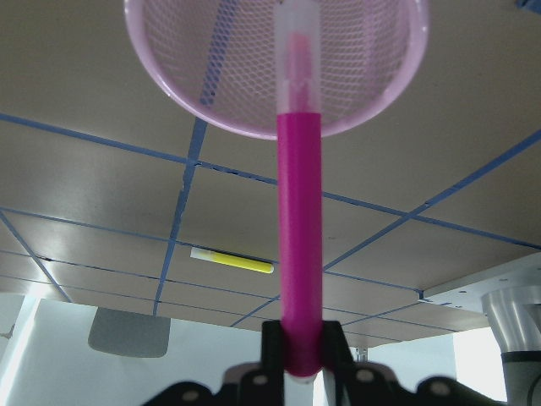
- depth check: the spot at x=512, y=87 beyond the spot at x=236, y=159?
- no
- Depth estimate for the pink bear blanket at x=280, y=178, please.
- no pink bear blanket in this image
- I need to know if the pen at x=299, y=237 is closer than 0.06 m to the camera.
- no
- I'm trying to tell which is farther from the camera, the spot at x=29, y=66 or the spot at x=182, y=238.
- the spot at x=182, y=238
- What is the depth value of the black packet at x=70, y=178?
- can't see any black packet
